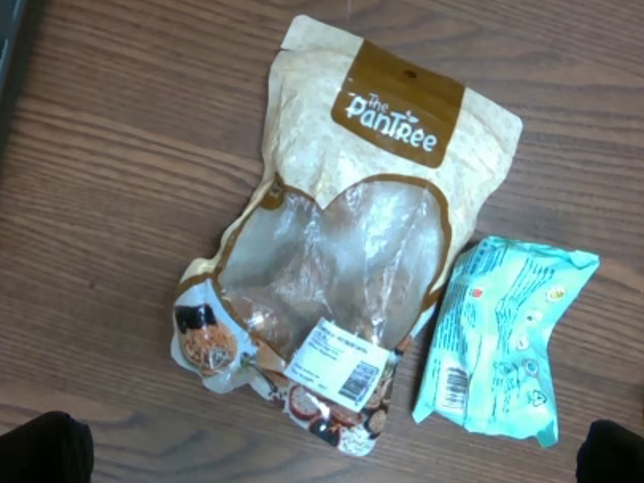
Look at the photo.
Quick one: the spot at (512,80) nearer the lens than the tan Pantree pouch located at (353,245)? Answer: nope
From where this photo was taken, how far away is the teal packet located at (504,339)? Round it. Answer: Roughly 29 centimetres.
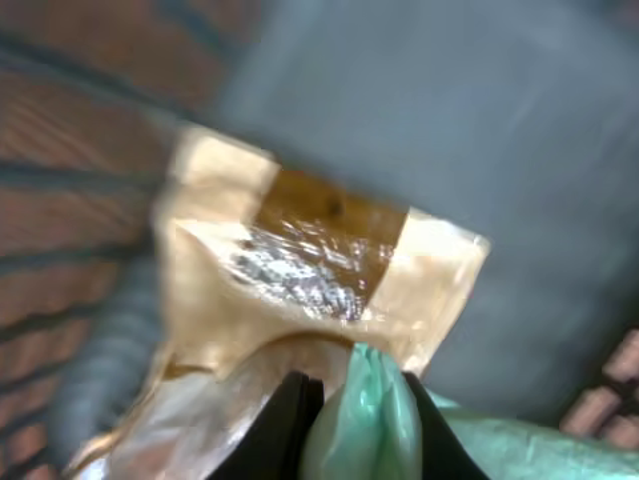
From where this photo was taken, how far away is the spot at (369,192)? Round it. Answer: Roughly 22 centimetres.
